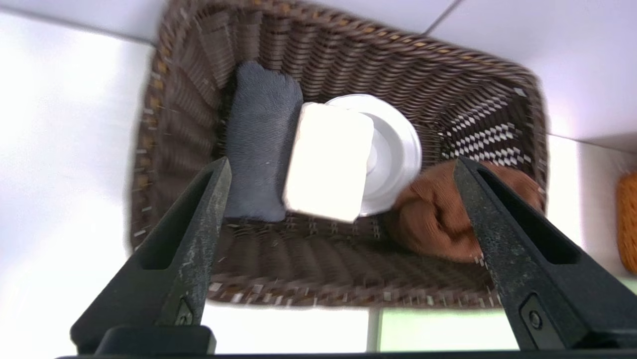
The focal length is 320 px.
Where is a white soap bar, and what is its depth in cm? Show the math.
Pixel: (335, 128)
Edge pixels: (318, 216), (340, 107)
Apparent size = sqrt((340 - 318)**2 + (216 - 107)**2) = 111 px
Actual size ~ 9.4 cm
Distance from the camera = focal length * actual size / apparent size = 320 * 9.4 / 111 = 27.1 cm
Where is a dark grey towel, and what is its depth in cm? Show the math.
Pixel: (268, 96)
Edge pixels: (248, 218), (271, 70)
Apparent size = sqrt((271 - 248)**2 + (218 - 70)**2) = 150 px
Actual size ~ 12.3 cm
Distance from the camera = focal length * actual size / apparent size = 320 * 12.3 / 150 = 26.2 cm
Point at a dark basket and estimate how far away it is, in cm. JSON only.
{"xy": [306, 261], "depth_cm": 23.9}
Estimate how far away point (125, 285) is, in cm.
7.0
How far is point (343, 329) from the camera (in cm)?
30.0
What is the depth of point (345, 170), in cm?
26.9
